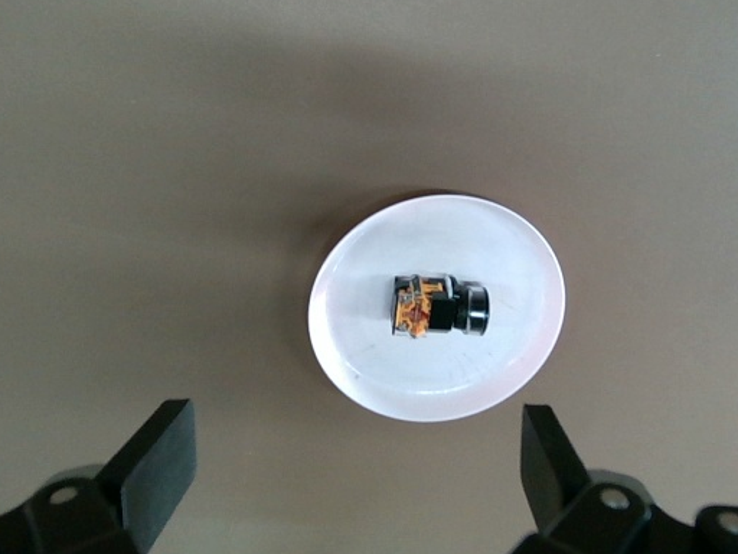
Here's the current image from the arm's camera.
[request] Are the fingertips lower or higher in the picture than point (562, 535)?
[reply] higher
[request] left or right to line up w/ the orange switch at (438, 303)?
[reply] right
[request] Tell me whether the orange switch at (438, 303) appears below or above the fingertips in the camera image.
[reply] above
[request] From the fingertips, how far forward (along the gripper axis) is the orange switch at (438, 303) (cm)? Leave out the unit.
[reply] 22
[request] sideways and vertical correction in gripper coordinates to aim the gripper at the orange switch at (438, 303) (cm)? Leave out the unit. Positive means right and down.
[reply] [4, 3]
